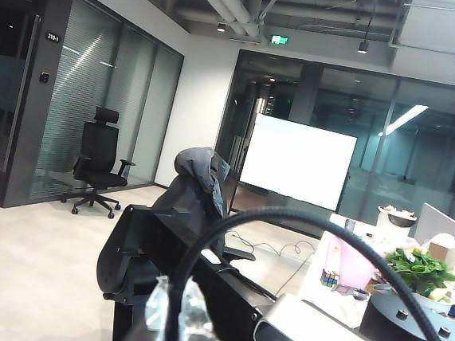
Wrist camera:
the whiteboard at (296,161) est. width: 3 feet
the whiteboard at (296,161)–the green exit sign at (279,40) distance: 7 feet
depth reading for the green exit sign at (279,40): 15 feet
